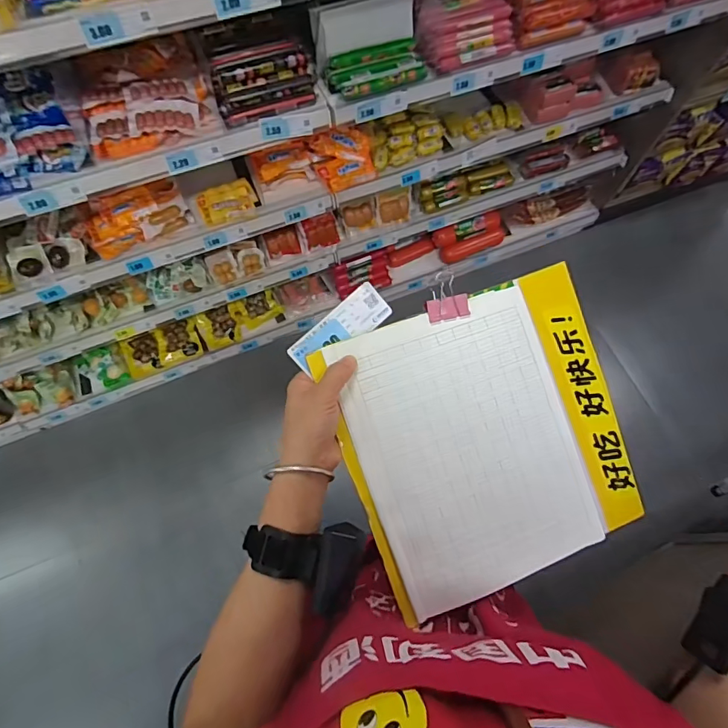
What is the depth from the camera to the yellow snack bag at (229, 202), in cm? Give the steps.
Edge pixels: (197, 213), (255, 194)
Actual span across the view: about 14.0 cm
Span in pixels = sqrt((255 - 197)^2 + (213 - 194)^2) = 61 px
Focal length: about 450 px
Distance = focal length * actual span / span in pixels = 450 * 14.0 / 61 = 103.3 cm
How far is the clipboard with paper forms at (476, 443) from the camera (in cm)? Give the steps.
Edge pixels: (432, 307), (534, 573)
Actual span across the view: about 27.0 cm
Span in pixels = sqrt((534 - 432)^2 + (573 - 307)^2) = 285 px
Distance = focal length * actual span / span in pixels = 450 * 27.0 / 285 = 42.6 cm
